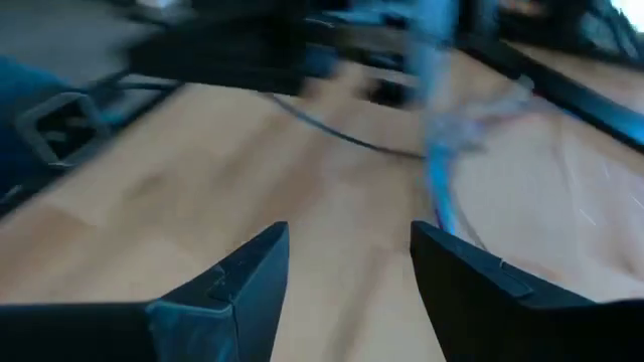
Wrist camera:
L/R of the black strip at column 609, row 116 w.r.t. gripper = right
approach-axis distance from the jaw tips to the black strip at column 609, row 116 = 25 centimeters
